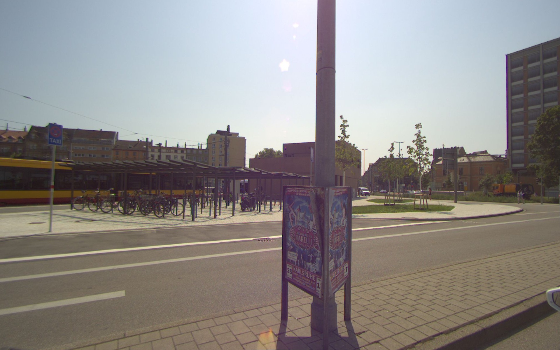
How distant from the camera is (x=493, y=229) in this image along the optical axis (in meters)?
9.58

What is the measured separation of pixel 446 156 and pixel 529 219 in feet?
74.2

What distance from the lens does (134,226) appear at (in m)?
9.67

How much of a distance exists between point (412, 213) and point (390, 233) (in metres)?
6.72

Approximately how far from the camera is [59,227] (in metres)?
9.74

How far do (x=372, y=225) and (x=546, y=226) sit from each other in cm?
622

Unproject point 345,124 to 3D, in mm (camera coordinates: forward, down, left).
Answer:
(18165, -3224, -3997)

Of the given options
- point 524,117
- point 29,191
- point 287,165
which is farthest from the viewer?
point 524,117

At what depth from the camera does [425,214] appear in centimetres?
1419

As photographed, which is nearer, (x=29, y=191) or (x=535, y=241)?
(x=535, y=241)

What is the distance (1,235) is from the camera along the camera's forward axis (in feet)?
26.1

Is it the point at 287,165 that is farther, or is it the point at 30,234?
the point at 287,165

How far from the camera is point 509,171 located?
7633 cm

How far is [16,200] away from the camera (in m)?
19.8

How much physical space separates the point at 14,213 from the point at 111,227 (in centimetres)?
773

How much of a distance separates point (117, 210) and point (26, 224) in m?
4.35

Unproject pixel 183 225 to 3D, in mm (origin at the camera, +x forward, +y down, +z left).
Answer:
(10268, 1647, 3514)

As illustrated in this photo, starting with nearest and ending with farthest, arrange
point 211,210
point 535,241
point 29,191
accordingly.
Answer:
point 535,241
point 211,210
point 29,191

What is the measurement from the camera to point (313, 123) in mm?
2697

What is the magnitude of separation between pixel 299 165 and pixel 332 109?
28.7 metres

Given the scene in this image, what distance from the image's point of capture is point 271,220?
12.1m

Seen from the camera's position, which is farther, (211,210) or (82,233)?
(211,210)

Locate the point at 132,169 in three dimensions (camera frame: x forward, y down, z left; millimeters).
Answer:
(16279, -429, 8460)
